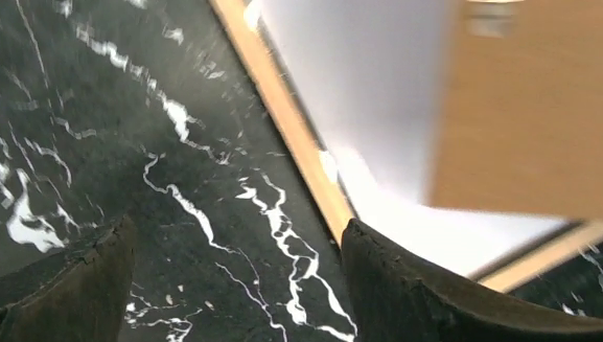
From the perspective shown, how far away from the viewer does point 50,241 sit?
0.288 m

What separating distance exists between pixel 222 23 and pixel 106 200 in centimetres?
14.1

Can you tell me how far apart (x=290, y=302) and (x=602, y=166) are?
215 mm

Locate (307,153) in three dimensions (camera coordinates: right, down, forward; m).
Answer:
(0.003, -0.012, 0.310)

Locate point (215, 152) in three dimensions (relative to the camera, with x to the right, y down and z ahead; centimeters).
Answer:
(-5.8, -1.3, 30.2)

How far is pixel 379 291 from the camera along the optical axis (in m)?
0.111

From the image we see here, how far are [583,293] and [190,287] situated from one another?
0.985 feet

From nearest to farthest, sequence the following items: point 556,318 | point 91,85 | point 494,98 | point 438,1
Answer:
point 556,318 → point 494,98 → point 91,85 → point 438,1

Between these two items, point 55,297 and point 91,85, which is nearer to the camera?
point 55,297

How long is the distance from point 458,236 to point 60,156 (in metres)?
0.286

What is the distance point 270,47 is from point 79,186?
0.516 feet

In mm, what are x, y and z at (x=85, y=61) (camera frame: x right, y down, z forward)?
(-140, -71, 276)

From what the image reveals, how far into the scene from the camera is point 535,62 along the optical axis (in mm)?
159

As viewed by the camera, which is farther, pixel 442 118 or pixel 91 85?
pixel 91 85

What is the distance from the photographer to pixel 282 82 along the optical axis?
30.2 cm

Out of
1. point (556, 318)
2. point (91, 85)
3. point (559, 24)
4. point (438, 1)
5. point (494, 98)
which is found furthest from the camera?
point (438, 1)

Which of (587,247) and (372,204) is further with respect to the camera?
(587,247)

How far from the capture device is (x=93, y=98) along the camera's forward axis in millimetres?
280

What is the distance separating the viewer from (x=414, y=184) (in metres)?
0.333

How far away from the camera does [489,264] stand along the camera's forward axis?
35.5 centimetres

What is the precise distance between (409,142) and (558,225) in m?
0.132

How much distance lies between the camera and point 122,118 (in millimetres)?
286

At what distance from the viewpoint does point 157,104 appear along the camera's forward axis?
289mm
